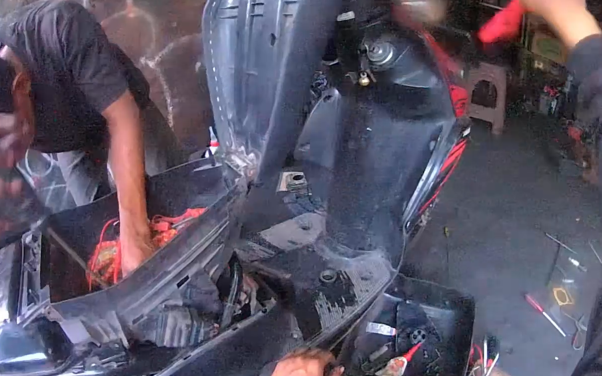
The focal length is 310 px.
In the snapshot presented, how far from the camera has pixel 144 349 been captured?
0.38 metres

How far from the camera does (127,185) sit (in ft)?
1.49

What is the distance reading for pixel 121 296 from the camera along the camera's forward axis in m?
0.35

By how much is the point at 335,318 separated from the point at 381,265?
0.681 ft

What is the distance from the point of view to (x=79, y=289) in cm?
38.3

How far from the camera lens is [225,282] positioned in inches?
19.67

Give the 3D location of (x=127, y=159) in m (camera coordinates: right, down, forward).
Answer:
(-0.290, -0.057, 0.459)

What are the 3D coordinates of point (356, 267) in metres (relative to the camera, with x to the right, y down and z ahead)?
(0.146, 0.209, 0.790)

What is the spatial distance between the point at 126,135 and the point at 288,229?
58.6 cm

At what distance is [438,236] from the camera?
3.744 feet

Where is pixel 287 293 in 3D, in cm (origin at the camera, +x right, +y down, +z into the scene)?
(-3.5, 25.7, 72.5)

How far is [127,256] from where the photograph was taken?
1.347 feet

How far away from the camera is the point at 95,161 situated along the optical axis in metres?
0.75

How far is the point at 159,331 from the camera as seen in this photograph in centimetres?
38.5
